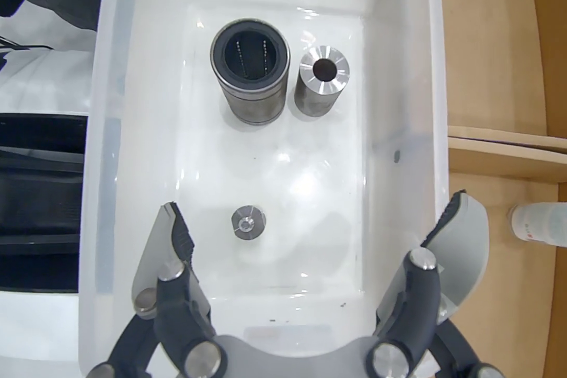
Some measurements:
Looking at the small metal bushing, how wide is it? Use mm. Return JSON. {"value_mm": 23}
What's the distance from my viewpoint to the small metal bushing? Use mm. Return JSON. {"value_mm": 173}
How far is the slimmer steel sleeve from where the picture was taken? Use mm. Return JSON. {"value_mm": 183}
